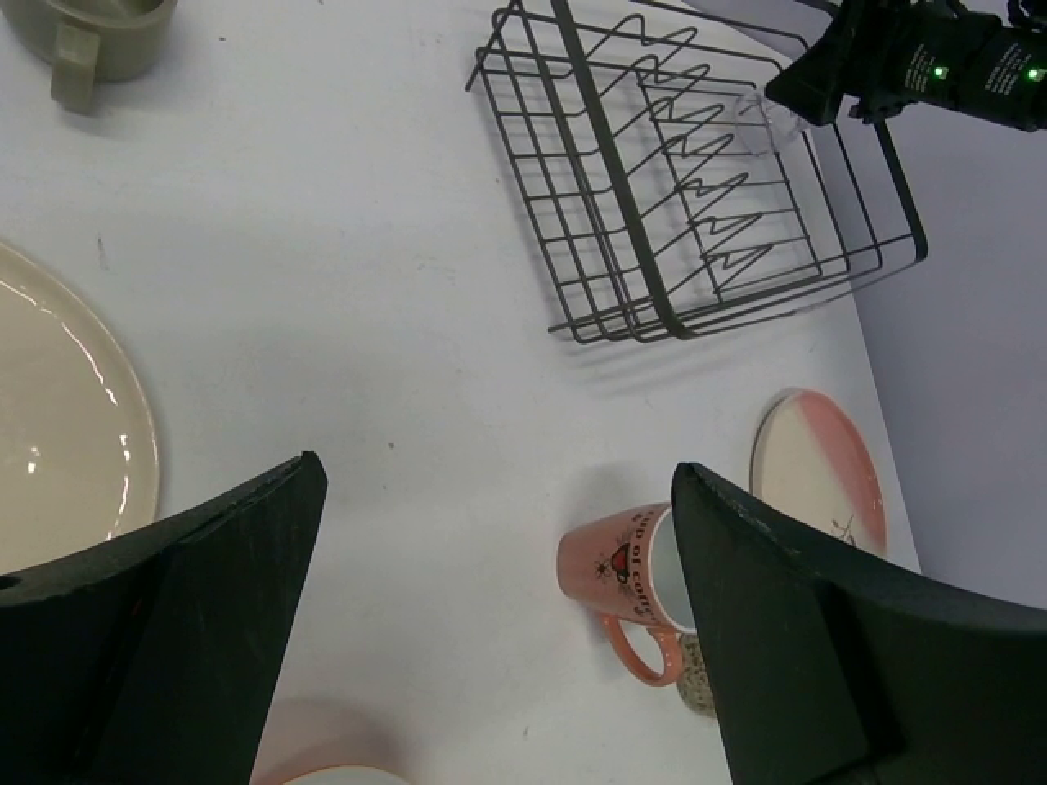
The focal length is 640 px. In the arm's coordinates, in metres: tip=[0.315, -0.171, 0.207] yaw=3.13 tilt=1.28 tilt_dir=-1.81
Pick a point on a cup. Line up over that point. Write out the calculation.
Cup: pixel (619, 565)
Going straight down, the gripper lands at: (257, 538)
Offset right in the picture ~ 0.170 m
Offset up in the picture ~ -0.006 m
Picture right, in the arm's axes = (cos(yaw), sin(yaw)) = (cos(3.13), sin(3.13)) = (-1.000, 0.012)
Picture up, in the arm's axes = (-sin(yaw), cos(yaw)) = (-0.012, -1.000)
Move = offset right * picture right + offset up * picture up = 0.170 * (-1.000, 0.012) + (-0.006) * (-0.012, -1.000) = (-0.170, 0.008) m
Goal = tip + move = (0.315, -0.171) + (-0.170, 0.008) = (0.145, -0.163) m
Length of the move = sqrt((-0.170)**2 + 0.008**2) = 0.170 m
Lined up before the move (within 0.02 m)? 0.170 >= 0.02, so no
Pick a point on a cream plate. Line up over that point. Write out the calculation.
Cream plate: pixel (77, 437)
Going straight down, the gripper lands at: (257, 538)
Offset right in the picture ~ -0.078 m
Offset up in the picture ~ 0.034 m
Picture right, in the arm's axes = (cos(yaw), sin(yaw)) = (cos(3.13), sin(3.13)) = (-1.000, 0.012)
Picture up, in the arm's axes = (-sin(yaw), cos(yaw)) = (-0.012, -1.000)
Move = offset right * picture right + offset up * picture up = -0.078 * (-1.000, 0.012) + 0.034 * (-0.012, -1.000) = (0.078, -0.035) m
Goal = tip + move = (0.315, -0.171) + (0.078, -0.035) = (0.393, -0.206) m
Length of the move = sqrt(0.078**2 + (-0.035)**2) = 0.085 m
Lined up before the move (within 0.02 m)? 0.085 >= 0.02, so no
